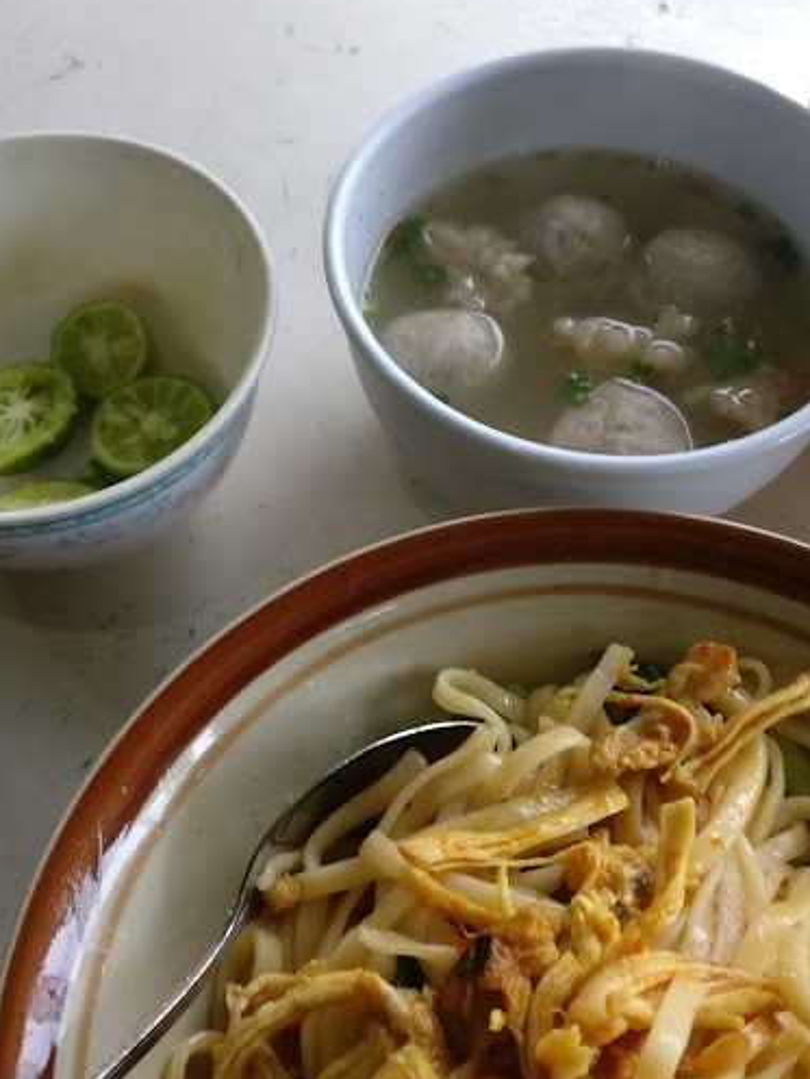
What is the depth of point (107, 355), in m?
0.304
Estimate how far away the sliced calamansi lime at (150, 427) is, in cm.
28.6
